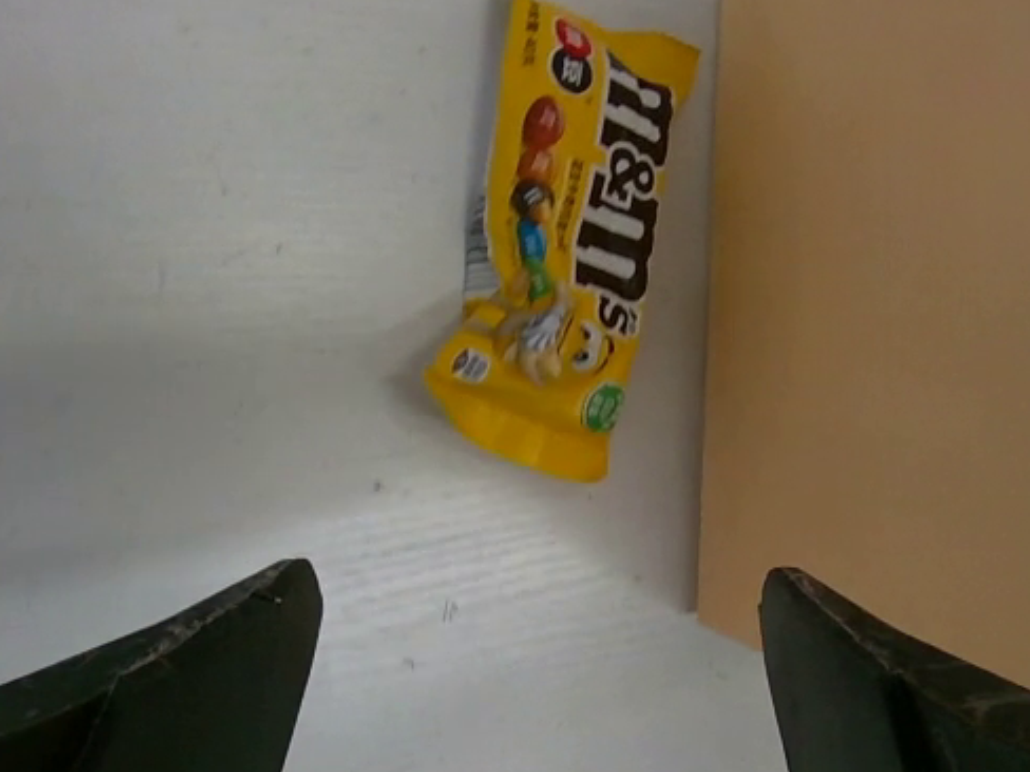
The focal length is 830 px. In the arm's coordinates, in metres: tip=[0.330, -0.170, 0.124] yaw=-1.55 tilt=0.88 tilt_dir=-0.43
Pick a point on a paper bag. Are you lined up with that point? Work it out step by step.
Paper bag: at (961, 336)
Going straight down, the gripper lands at: (382, 511)
Error right in the picture ≈ 0.103 m
Error up in the picture ≈ 0.047 m
Picture right, in the arm's axes = (cos(yaw), sin(yaw)) = (cos(-1.55), sin(-1.55)) = (0.021, -1.000)
Picture up, in the arm's axes = (-sin(yaw), cos(yaw)) = (1.000, 0.021)
Move = error right * picture right + error up * picture up = 0.103 * (0.021, -1.000) + 0.047 * (1.000, 0.021) = (0.049, -0.102) m
Goal = tip + move = (0.330, -0.170) + (0.049, -0.102) = (0.379, -0.272) m
Length of the move = sqrt(0.049^2 + (-0.102)^2) = 0.113 m
Lined up (within 0.02 m)? 0.113 >= 0.02, so no
